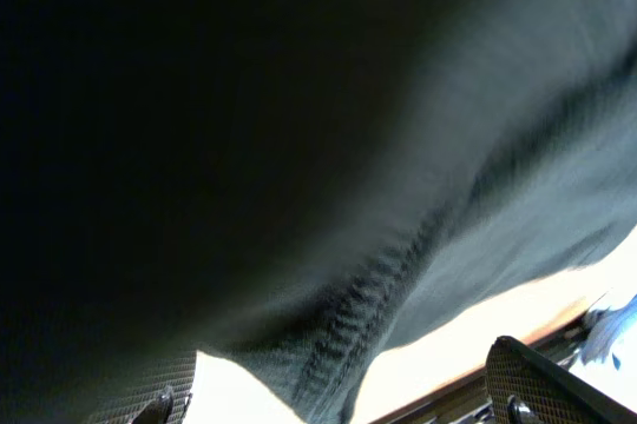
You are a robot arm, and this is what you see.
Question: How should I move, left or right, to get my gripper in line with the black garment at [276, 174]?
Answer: Pretty sure it's left.

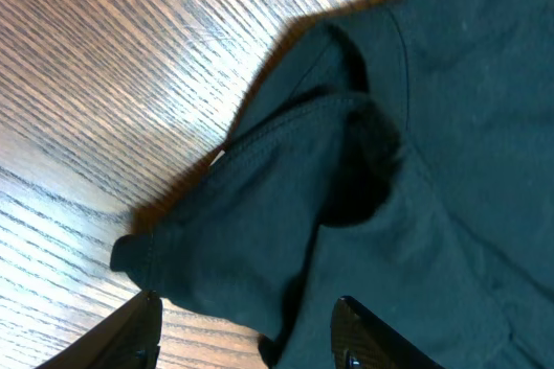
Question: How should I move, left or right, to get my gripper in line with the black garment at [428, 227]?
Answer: Pretty sure it's right.

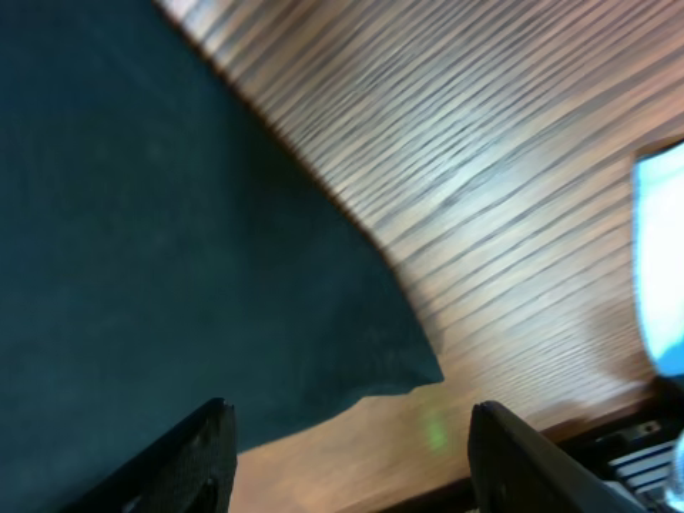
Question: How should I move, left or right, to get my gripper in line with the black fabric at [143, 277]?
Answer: Pretty sure it's left.

